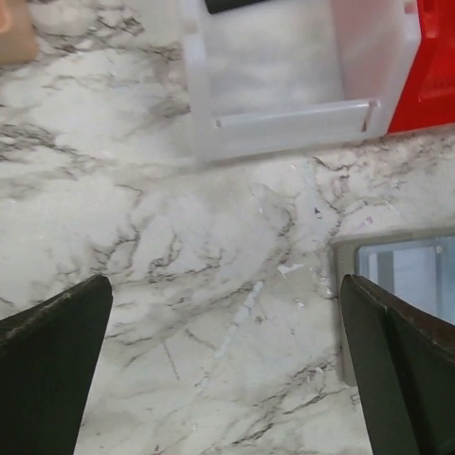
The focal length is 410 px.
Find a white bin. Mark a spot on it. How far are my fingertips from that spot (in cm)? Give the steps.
Where the fingertips would meet: pixel (227, 284), depth ≈ 14.9 cm
White bin: pixel (298, 63), depth ≈ 27.5 cm
Ahead = object depth - fingertip depth = 27.5 - 14.9 = 12.6 cm
Right of the fingertips ≈ 4.1 cm
Down from the fingertips ≈ -13.2 cm
Total distance = √(ahead² + right² + down²) = √(12.6² + 4.1² + (-13.2)²) = 18.7 cm
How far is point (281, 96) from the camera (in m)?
0.274
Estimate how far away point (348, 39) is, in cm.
26.3
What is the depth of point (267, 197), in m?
0.279
